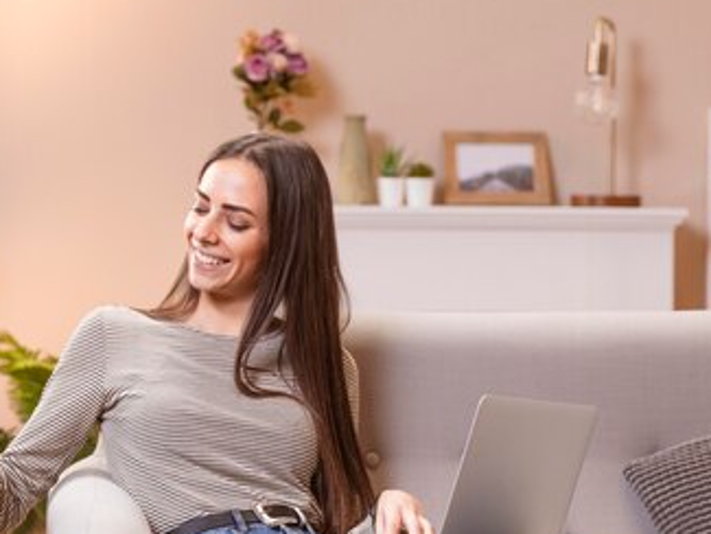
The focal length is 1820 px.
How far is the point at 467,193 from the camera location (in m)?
4.37

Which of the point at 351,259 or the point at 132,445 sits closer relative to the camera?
the point at 132,445

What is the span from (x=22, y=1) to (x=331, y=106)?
0.79 meters

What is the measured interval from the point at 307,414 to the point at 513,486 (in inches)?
18.0

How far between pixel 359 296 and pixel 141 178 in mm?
627

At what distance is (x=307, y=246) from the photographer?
2575 millimetres

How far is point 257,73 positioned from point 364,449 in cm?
165

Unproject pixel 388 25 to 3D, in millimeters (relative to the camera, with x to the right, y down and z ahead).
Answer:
(80, -589, 4430)

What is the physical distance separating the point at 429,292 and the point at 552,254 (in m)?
0.30

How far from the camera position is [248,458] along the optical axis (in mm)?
2461

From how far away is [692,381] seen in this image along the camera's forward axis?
2.85 m

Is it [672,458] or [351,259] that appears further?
[351,259]

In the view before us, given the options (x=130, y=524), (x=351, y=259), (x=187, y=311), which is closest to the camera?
(x=130, y=524)

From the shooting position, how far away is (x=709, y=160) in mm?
4459

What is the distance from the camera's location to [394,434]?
280cm

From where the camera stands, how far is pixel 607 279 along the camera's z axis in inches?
168

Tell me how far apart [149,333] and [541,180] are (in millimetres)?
1996

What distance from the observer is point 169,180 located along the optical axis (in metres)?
4.40

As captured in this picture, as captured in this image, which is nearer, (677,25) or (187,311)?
(187,311)

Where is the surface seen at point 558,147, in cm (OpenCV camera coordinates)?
(49, -29, 445)

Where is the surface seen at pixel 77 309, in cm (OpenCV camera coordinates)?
(-67, 10, 438)

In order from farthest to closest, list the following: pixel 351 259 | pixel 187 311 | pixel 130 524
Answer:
pixel 351 259, pixel 187 311, pixel 130 524

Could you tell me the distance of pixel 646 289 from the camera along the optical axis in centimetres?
427
